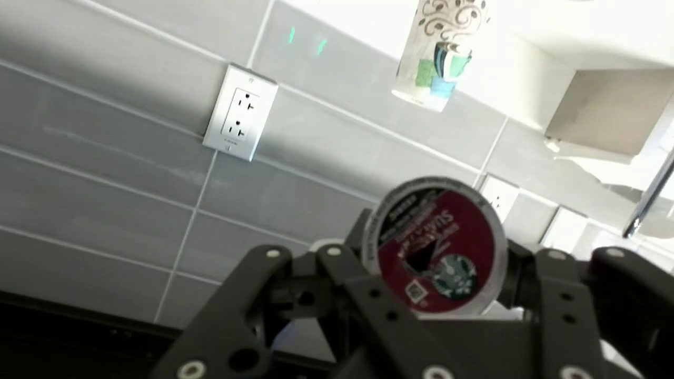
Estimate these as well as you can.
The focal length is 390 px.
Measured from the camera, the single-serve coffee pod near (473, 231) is 14.0 cm away.
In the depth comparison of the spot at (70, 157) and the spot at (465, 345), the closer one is the spot at (465, 345).
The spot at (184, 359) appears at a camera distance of 8.0 cm.
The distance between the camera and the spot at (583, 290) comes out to 9.4 cm.
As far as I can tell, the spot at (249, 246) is 58.7 cm from the camera.
